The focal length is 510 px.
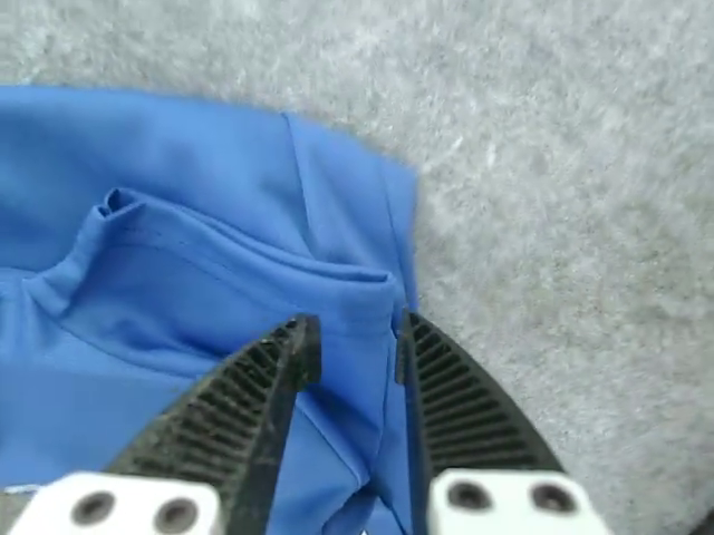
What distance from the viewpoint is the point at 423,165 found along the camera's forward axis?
0.169m

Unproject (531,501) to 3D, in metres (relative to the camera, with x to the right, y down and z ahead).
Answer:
(0.027, 0.035, 0.075)

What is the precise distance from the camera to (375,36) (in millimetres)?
158

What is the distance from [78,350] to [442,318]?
0.408 feet

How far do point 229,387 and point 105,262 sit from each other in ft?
0.271

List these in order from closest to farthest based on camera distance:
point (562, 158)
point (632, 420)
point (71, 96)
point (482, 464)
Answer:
point (482, 464)
point (71, 96)
point (562, 158)
point (632, 420)

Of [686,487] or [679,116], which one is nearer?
[679,116]

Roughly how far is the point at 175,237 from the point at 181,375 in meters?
0.046

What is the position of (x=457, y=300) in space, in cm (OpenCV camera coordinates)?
(3.8, 1.4, 18.2)

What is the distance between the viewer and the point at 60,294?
16.3 centimetres

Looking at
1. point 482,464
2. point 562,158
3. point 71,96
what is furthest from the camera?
point 562,158

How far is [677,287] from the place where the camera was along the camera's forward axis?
0.179 meters

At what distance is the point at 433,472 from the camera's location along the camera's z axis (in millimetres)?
84

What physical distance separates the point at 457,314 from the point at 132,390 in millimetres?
115

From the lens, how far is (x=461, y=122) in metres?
0.165

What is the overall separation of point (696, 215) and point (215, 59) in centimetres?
16.8

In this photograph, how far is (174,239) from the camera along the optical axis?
0.515 ft

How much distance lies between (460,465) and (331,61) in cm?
12.6

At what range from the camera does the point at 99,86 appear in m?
0.164

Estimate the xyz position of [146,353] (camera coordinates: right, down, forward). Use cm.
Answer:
(-6.8, 3.1, 16.8)

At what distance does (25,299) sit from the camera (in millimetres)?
164

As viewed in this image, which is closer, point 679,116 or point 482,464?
point 482,464
